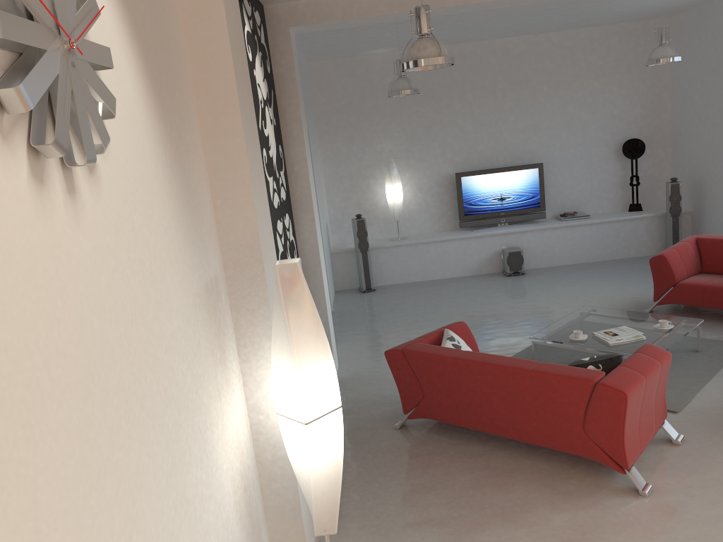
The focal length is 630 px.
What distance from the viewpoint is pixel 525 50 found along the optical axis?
31.4 ft

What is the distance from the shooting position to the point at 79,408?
154cm

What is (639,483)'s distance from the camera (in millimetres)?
3786

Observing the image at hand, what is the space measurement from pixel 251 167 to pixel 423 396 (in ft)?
7.90

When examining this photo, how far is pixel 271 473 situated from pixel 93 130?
2.14 meters

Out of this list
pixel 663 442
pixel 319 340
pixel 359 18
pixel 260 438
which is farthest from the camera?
pixel 359 18

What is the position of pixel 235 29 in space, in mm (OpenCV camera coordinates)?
(-610, -1171, 3032)

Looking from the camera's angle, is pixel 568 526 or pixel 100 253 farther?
pixel 568 526

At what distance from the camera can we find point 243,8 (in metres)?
4.48

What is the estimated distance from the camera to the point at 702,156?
8960 millimetres

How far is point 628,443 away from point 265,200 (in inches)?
102

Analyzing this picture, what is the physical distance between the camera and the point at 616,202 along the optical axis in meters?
10.1

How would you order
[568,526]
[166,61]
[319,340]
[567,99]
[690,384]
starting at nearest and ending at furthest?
[166,61], [319,340], [568,526], [690,384], [567,99]

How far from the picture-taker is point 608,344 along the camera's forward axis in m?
5.40

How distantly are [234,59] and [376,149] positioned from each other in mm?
7118

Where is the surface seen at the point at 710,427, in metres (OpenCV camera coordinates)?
(2.47, 1.11, 4.44)

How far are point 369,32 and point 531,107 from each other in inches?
133

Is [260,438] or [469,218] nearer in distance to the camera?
[260,438]

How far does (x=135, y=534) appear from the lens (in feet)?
5.81

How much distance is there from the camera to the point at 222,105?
9.58 feet

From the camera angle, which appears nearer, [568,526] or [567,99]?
[568,526]

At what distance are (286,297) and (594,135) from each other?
27.6ft

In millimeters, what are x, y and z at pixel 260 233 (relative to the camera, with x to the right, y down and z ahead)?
(-497, -187, 3094)
